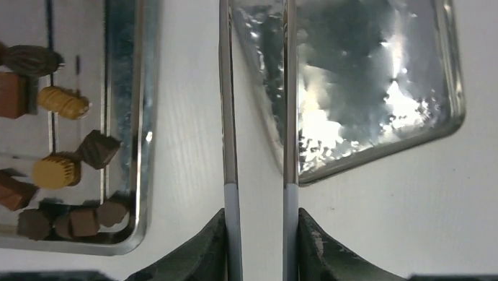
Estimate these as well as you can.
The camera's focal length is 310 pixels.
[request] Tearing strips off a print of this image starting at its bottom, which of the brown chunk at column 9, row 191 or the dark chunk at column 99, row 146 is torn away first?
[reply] the brown chunk
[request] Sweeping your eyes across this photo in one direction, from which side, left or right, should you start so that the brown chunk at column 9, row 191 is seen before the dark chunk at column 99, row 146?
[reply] left
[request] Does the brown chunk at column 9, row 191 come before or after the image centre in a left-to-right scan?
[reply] before
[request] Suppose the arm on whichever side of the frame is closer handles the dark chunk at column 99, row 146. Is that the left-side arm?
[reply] yes
